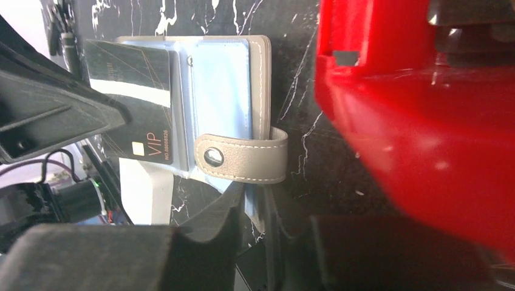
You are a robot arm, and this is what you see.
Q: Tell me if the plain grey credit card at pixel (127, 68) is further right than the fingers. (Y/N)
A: N
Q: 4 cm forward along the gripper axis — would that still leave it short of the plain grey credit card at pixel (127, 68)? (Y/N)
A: Y
